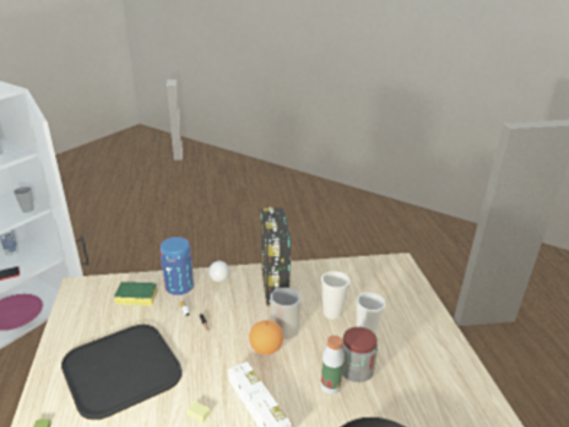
Kindly provide the distance between the point at x=177, y=281 and the bottle at x=332, y=365. (Unit: cm) -> 48.8 cm
How far does the camera sit from the box at x=259, y=403, in cm? -> 100.2 cm
Estimate how far from the lens the bottle at x=332, y=365 is. (Unit: cm) -> 103.3 cm
